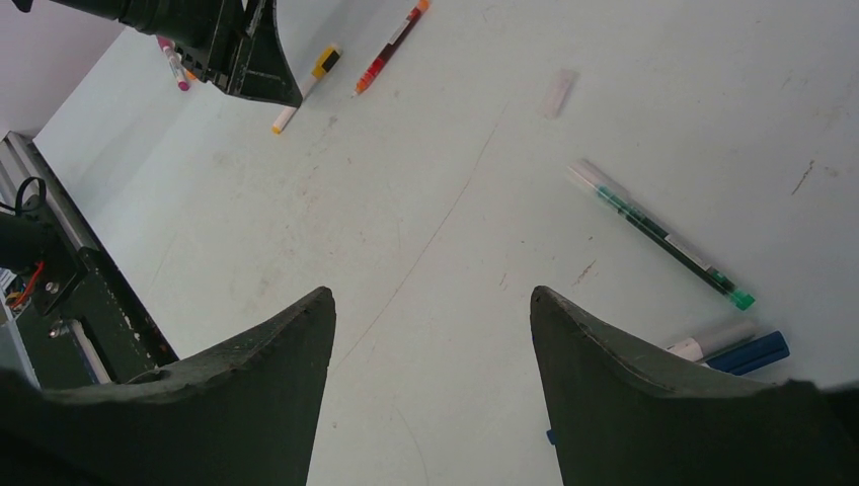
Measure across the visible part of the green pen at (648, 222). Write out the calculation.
Real size ≈ 14.1 cm
Opposite edges: (575, 164), (751, 305)
Apparent size = √((751 − 575)² + (305 − 164)²) = 226 px
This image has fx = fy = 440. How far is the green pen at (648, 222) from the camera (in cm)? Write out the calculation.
Depth = focal length × real size / apparent size = 440 × 14.1 / 226 = 27.5 cm
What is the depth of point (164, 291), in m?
0.443
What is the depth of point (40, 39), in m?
0.671
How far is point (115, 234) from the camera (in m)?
0.507
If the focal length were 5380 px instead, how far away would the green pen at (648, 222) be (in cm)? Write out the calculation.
Depth = focal length × real size / apparent size = 5380 × 14.1 / 226 = 335.7 cm
